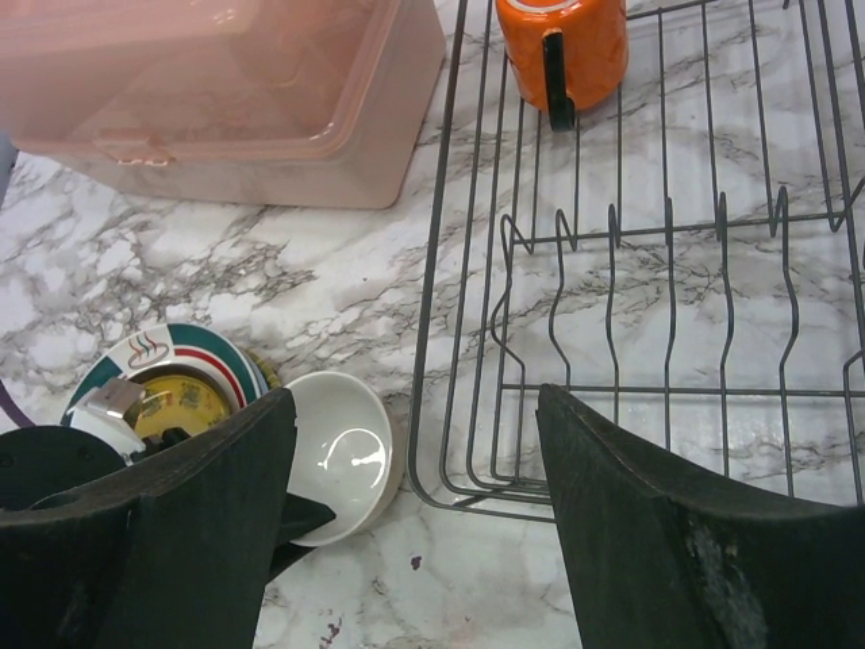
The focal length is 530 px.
distance from fingertips to the orange mug seen at 565,43: 0.299 m
tool tip to the bowl seen at 349,453 along axis: 0.111 m
the bowl seen at 349,453 horizontal side vs hand: left
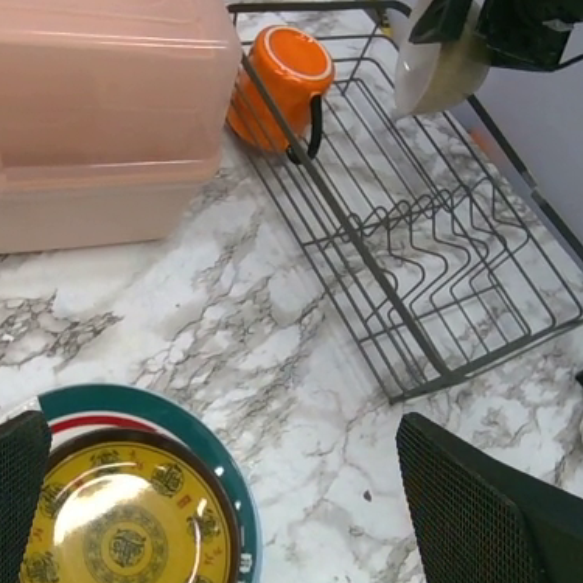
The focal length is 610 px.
distance from fingertips to the yellow plate seen at 131,560: 0.274 m
tool tip to the blue-rimmed plate seen at 76,411 along axis: 0.150 m
the blue-rimmed plate seen at 76,411 horizontal side vs hand: left
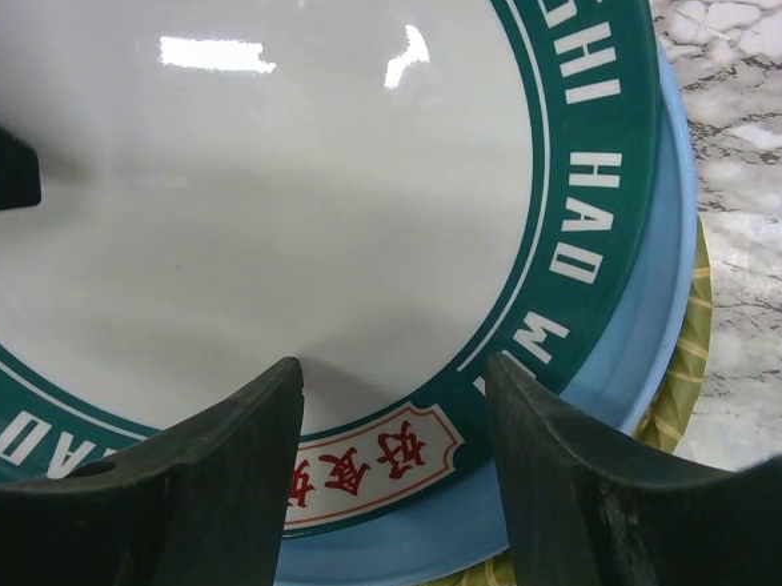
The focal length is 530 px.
distance from fingertips to the blue plate seen at 429,540: 0.048 m
the round woven yellow dish seen at 664,424 horizontal side vs hand: right
